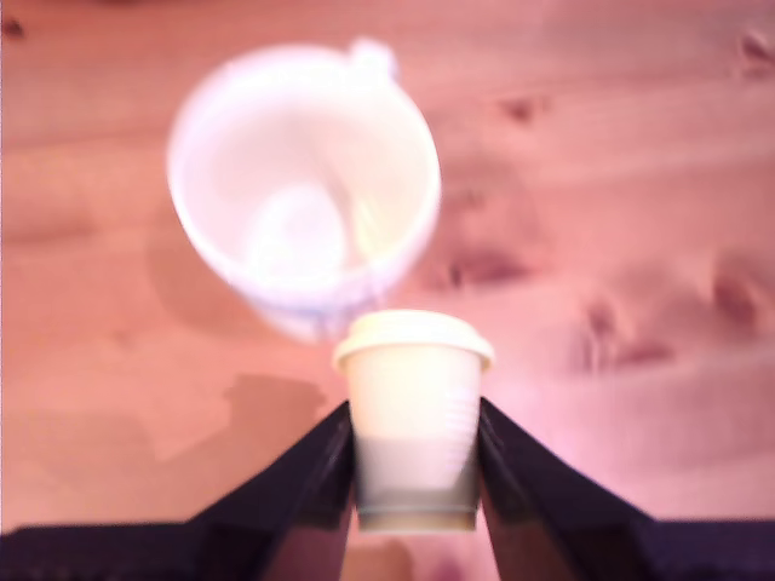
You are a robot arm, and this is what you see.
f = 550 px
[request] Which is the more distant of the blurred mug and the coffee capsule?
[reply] The blurred mug
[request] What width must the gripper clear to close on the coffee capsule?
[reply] Around 27 mm
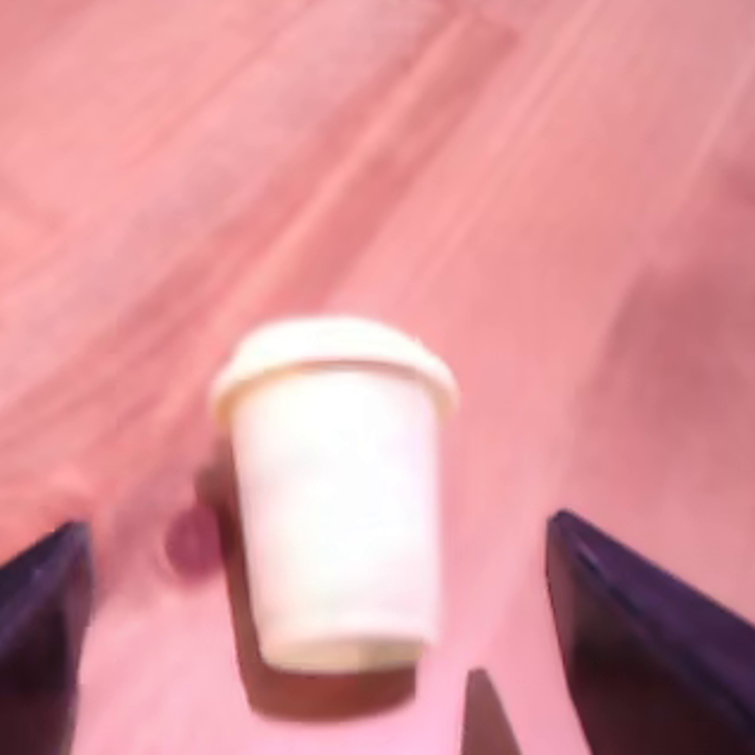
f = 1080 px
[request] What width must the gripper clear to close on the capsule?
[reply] Around 28 mm
